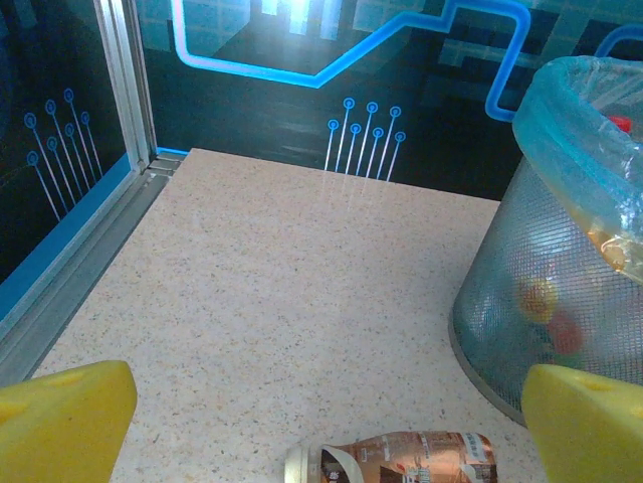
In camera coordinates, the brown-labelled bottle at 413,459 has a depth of 11.7 in.
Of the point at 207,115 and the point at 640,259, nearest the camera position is the point at 640,259.
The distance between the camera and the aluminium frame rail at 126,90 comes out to 23.3 in.
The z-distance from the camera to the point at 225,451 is 13.2 in.
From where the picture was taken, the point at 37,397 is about 2.8 in away.
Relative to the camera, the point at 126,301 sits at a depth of 17.0 in.
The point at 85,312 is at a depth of 16.3 in.
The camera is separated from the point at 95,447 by 3.1 in.
